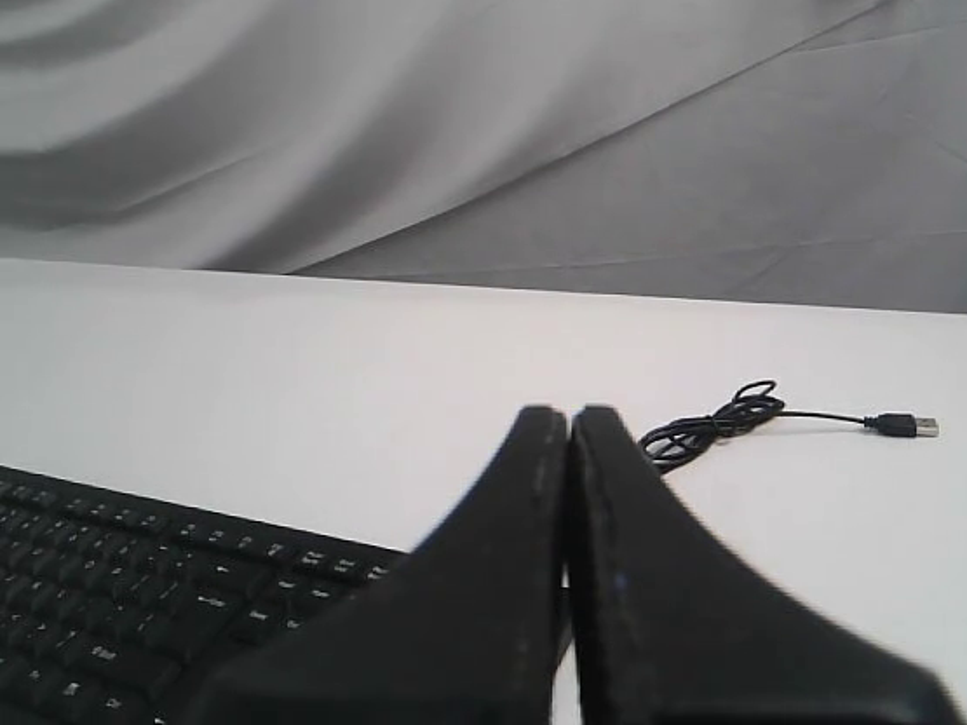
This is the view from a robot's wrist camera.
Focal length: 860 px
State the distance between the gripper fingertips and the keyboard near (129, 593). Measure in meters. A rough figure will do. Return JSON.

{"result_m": 0.37}

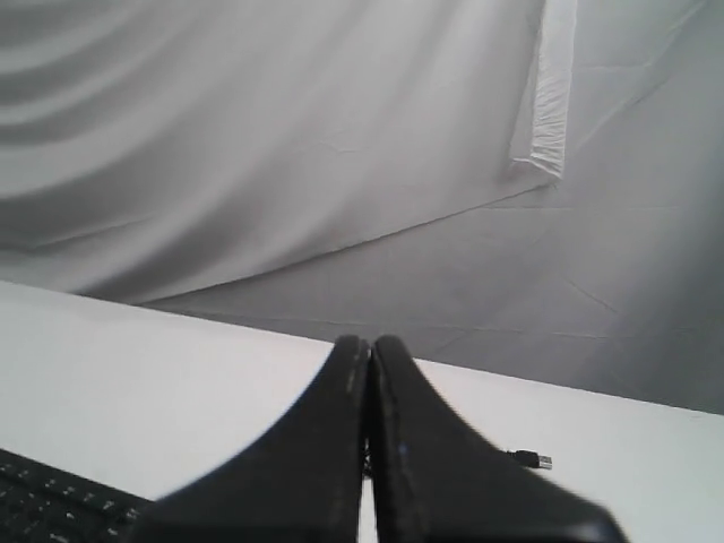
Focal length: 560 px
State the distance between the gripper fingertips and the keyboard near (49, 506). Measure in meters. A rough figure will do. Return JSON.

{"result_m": 0.39}

